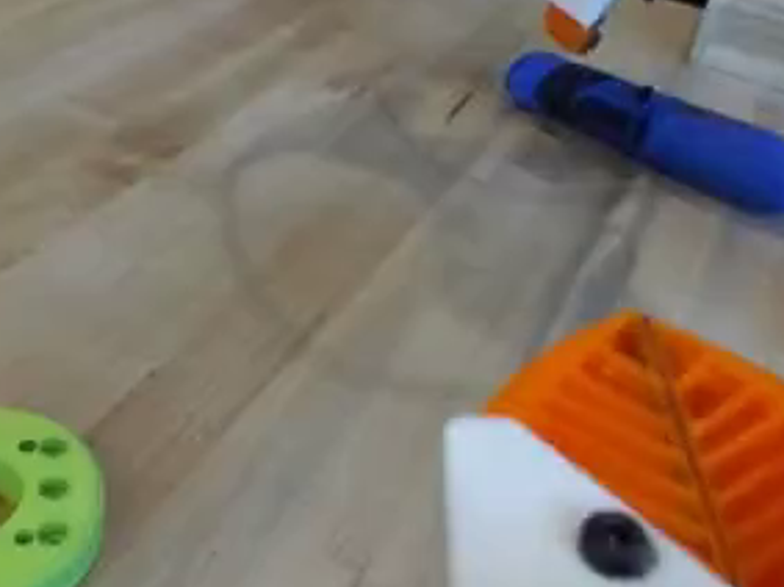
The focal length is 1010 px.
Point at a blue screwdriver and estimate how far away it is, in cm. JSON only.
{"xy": [705, 148], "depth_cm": 58.2}
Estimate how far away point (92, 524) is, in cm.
31.9
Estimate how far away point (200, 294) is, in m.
0.451
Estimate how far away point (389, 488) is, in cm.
37.5
